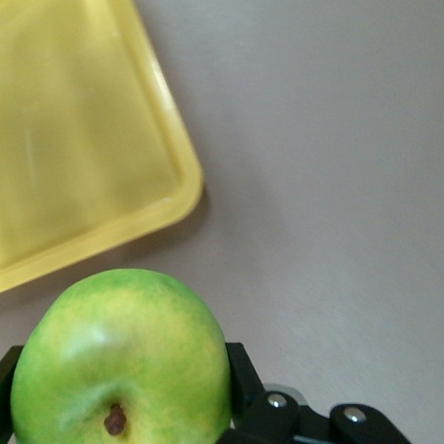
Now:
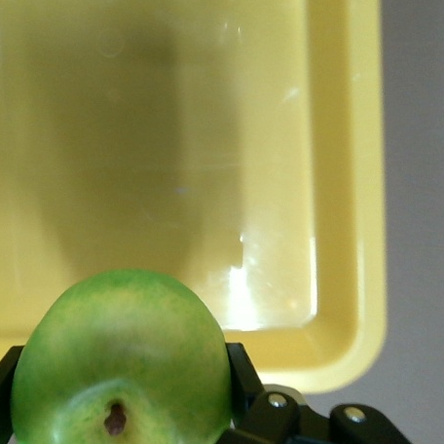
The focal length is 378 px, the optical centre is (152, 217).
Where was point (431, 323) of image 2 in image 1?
[248, 160]
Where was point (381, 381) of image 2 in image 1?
[232, 209]
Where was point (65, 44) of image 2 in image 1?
[3, 85]
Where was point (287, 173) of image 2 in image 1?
[132, 104]
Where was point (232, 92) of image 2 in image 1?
[90, 75]
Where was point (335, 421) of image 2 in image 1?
on the gripper
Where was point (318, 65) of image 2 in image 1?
[127, 42]
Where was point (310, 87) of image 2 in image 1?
[129, 55]
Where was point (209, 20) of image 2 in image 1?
[69, 45]
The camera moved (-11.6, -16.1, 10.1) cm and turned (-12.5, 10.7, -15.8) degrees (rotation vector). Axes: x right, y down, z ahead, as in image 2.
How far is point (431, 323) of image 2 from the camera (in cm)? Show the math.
In image 1: (248, 160)
Lens distortion: too large to triangulate
Estimated depth ≈ 21.2 cm
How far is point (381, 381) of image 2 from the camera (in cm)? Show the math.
In image 1: (232, 209)
Lens distortion: small
Corrected for the turn = (232, 209) rotated by (12.5, -10.7, 15.8) degrees = (172, 139)
Disparity in y = 139 - 381 = -242 px
Pixels from centre = 139 - 217 = -78 px
Depth = (focal length × move down - pixels from centre × move ahead) / disparity = (378 × (-16.1) - (-78) × 10.1) / (-242) = (-6085.8 - (-787.8)) / (-242) = -5298 / (-242) = 21.9 cm
